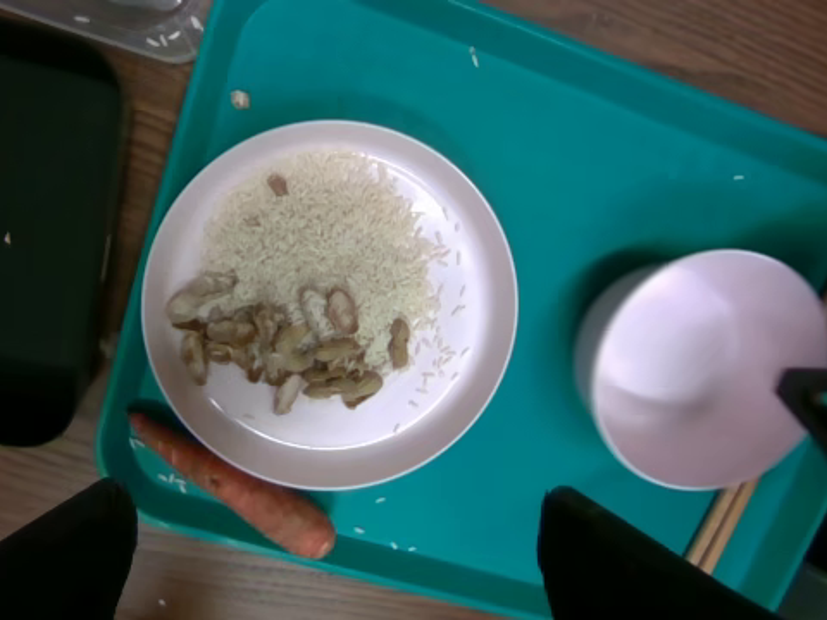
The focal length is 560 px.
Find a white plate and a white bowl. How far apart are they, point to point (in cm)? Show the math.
White plate: pixel (328, 446), depth ≈ 30.9 cm
White bowl: pixel (707, 321), depth ≈ 30.0 cm
Gap in the image plane ≈ 21.6 cm
Depth gap = 30.9 − 30.0 = 0.9 cm
Distance = √(gap in the image plane² + depth gap²) = √(21.6² + 0.9²) = 21.6 cm
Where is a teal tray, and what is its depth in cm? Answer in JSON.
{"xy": [634, 173], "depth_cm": 29.6}
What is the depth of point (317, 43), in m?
0.27
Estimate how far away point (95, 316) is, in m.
0.29
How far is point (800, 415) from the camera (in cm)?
27.3
